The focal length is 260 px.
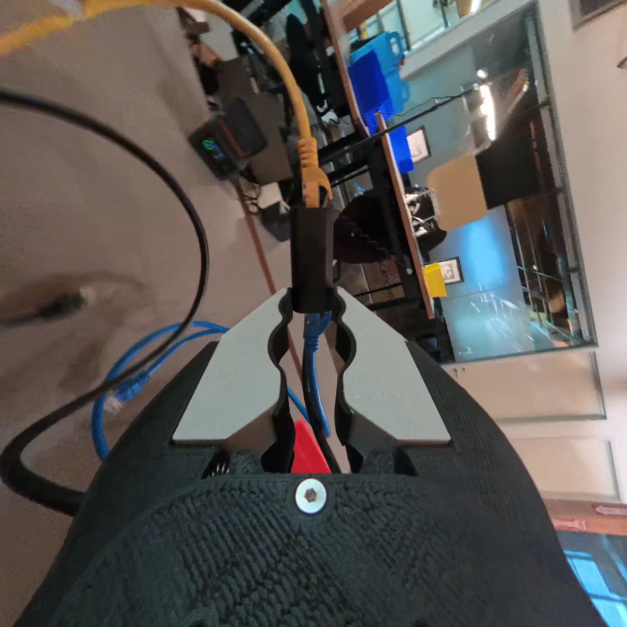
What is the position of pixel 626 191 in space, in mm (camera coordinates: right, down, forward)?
(3185, -1236, 2674)

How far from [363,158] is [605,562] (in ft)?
19.458

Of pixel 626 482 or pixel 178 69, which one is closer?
pixel 178 69

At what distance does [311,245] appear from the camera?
124mm

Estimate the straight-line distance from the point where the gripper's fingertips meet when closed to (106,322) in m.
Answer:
0.223

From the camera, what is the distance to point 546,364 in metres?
3.367

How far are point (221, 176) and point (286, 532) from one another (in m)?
0.495

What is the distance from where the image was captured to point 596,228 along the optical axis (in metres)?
2.828

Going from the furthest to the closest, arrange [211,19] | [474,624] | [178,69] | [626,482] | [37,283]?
1. [626,482]
2. [211,19]
3. [178,69]
4. [37,283]
5. [474,624]

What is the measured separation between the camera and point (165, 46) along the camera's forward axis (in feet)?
1.317

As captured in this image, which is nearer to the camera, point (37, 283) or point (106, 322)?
point (37, 283)

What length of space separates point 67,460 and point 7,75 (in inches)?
12.92

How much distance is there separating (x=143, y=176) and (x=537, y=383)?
4.583m

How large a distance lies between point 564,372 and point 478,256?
181.7cm

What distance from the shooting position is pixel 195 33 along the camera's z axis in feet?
1.511

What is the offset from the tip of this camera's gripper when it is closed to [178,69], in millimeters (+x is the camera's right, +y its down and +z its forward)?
(-214, -373, 263)

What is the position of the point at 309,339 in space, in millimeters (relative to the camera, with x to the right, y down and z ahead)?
(-2, 15, 145)

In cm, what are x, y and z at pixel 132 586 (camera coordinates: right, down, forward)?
(-2.8, 4.2, 4.0)

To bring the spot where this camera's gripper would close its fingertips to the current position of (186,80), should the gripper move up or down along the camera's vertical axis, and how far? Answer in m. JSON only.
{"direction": "up", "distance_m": 0.366}

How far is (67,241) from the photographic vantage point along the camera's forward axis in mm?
239

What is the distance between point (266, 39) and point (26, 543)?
1.103 ft

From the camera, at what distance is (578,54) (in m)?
2.564

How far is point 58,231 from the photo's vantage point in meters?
0.235

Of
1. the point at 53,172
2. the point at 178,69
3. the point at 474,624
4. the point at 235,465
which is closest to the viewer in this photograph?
the point at 474,624

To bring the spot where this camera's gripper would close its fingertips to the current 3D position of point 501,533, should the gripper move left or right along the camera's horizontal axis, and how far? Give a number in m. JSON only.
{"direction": "right", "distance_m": 0.033}

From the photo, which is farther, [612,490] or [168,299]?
[612,490]

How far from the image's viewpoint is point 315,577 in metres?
0.041
